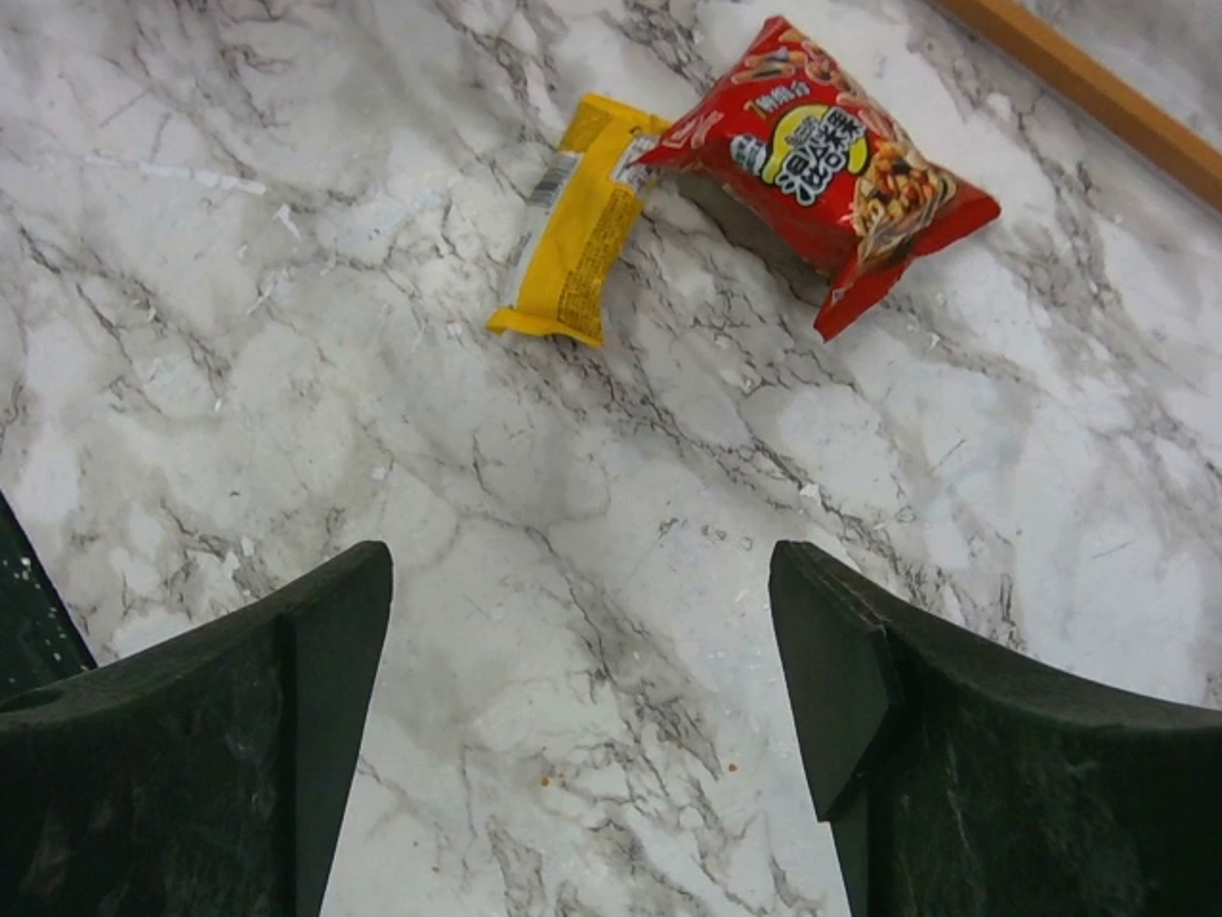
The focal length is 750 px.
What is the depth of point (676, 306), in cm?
34.7
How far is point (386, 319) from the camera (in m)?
0.347
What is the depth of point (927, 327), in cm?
34.4
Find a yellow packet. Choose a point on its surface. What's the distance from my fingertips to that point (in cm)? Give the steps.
Where the fingertips would meet: at (580, 554), depth ≈ 14.9 cm
Yellow packet: at (583, 211), depth ≈ 31.9 cm
Ahead = object depth − fingertip depth = 31.9 − 14.9 = 17.0 cm
Right of the fingertips ≈ -0.7 cm
Down from the fingertips ≈ -12.5 cm
Total distance = √(ahead² + right² + down²) = √(17.0² + (-0.7)² + (-12.5)²) = 21.1 cm
